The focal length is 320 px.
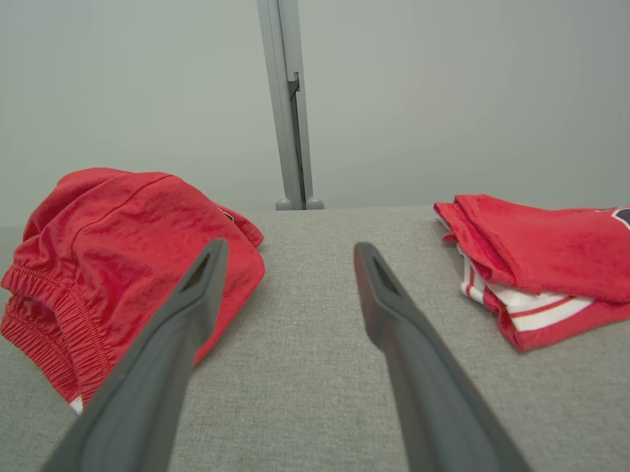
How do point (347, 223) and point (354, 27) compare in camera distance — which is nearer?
point (347, 223)

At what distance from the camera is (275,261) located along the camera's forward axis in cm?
31.8

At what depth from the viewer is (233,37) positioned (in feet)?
1.812

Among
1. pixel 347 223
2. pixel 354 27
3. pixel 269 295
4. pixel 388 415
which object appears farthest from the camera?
pixel 354 27

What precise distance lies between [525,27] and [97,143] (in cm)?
85.7

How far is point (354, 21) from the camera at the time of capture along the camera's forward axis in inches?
20.87

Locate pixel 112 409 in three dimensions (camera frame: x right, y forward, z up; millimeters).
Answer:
(-35, 53, -30)

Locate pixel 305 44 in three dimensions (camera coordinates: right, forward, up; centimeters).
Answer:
(-1.7, 55.4, 33.8)

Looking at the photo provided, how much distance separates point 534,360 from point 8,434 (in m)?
0.345

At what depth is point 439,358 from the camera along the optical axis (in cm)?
6.9

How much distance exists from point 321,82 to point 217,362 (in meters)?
0.528

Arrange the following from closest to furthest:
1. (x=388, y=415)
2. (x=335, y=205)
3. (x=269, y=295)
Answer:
1. (x=388, y=415)
2. (x=269, y=295)
3. (x=335, y=205)

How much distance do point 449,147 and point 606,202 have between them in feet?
1.126

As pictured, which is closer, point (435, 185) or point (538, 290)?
point (538, 290)

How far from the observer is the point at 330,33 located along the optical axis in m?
0.542

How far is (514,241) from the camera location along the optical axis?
270 mm

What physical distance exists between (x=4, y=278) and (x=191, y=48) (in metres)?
0.523

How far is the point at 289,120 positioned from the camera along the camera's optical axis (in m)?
0.633

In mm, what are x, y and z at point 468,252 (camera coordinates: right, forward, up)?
(127, 273, -13)

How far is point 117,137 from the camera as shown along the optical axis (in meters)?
0.668

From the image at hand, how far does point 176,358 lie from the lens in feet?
0.216

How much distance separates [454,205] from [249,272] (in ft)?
0.762

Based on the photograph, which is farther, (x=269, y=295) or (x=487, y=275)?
(x=269, y=295)
